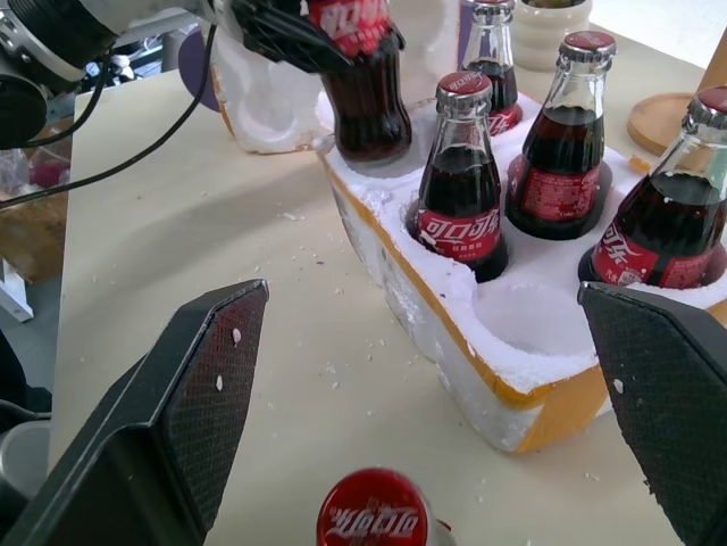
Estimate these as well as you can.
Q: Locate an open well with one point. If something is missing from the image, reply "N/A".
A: [523, 320]
